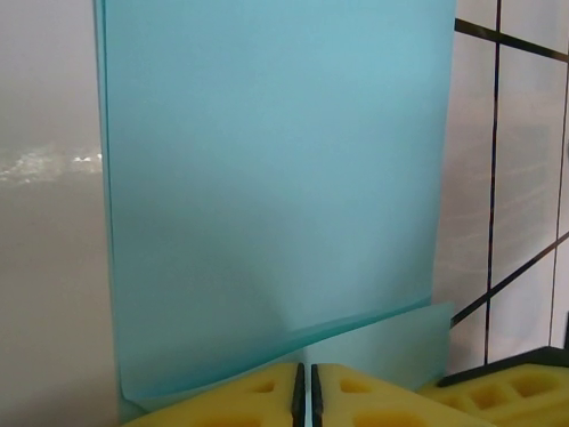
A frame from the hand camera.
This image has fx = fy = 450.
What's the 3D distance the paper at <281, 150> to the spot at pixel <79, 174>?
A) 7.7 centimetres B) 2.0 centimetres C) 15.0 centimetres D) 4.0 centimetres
D)
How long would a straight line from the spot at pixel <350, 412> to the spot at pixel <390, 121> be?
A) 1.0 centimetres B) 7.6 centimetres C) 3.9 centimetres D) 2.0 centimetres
B)
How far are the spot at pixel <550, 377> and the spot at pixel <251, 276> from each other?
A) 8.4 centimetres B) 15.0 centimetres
A)
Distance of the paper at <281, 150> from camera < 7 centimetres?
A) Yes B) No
B)
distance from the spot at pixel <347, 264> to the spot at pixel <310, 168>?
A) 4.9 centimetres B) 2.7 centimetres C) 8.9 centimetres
B)
